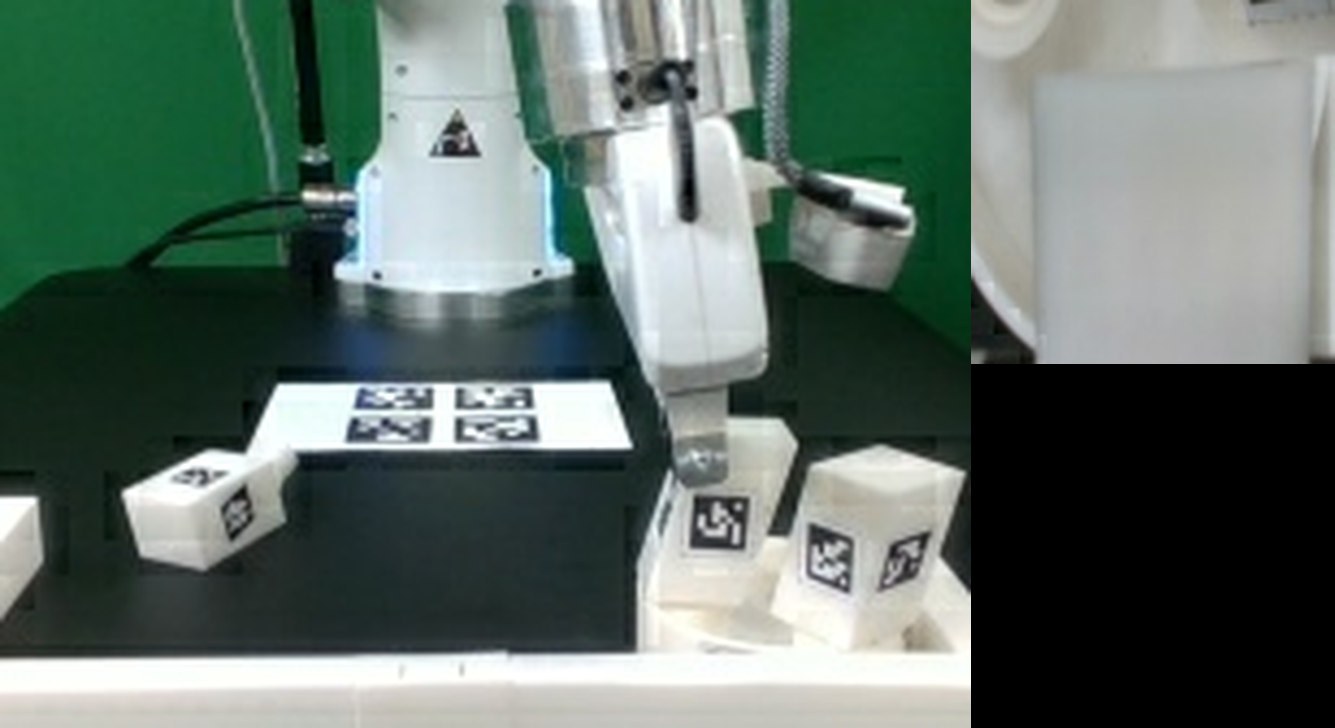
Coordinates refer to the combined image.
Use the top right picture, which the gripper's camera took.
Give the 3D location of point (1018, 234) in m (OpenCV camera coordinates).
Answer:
(-0.038, 0.008, 0.146)

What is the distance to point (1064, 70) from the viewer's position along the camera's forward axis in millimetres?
143

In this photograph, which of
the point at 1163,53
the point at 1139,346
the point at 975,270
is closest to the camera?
the point at 1139,346

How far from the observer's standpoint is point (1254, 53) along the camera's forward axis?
0.113m

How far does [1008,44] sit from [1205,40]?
0.186 ft

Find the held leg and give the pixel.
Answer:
(1169, 250)

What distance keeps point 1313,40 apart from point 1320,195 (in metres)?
0.055

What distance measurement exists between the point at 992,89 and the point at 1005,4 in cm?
1.4

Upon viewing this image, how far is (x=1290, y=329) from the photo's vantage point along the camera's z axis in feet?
0.242

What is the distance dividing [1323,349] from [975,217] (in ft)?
0.313

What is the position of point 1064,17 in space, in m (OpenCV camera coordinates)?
(-0.024, -0.025, 0.141)

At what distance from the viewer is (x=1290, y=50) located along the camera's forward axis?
0.328 feet

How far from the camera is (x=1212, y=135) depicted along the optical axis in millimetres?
69

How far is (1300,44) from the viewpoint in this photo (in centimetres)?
9.6

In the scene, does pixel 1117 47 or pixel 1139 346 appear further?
pixel 1117 47

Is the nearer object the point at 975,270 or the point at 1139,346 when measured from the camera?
the point at 1139,346

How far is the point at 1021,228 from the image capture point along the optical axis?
0.146 metres

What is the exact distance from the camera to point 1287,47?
10.1cm
